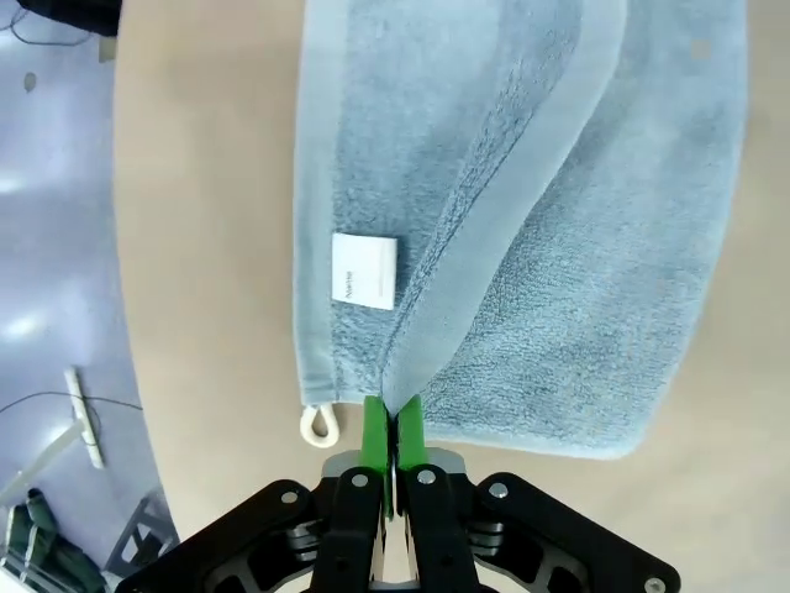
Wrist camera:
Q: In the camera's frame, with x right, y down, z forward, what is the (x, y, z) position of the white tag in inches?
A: (-0.5, -0.8, 7.8)
